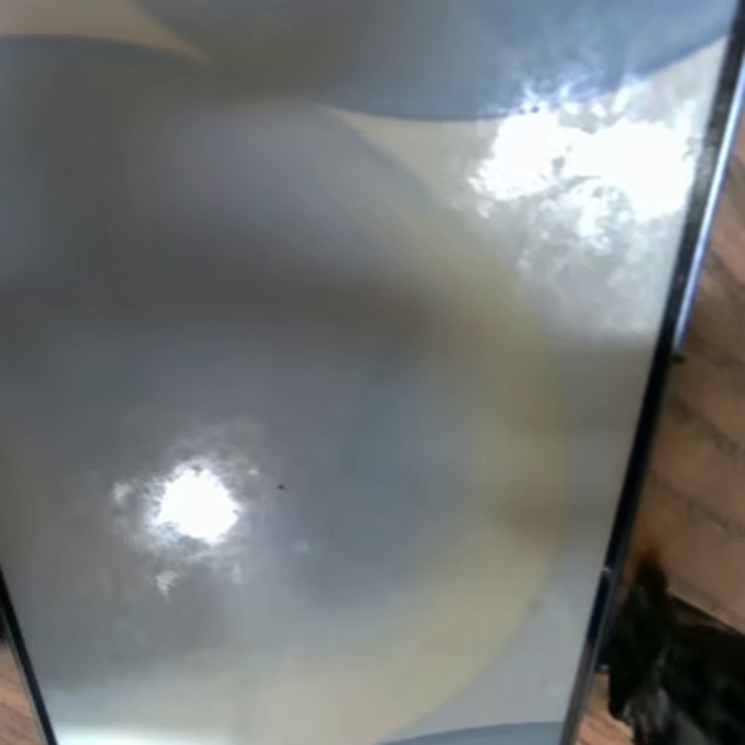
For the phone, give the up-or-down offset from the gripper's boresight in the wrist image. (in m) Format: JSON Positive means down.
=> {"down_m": -0.056}
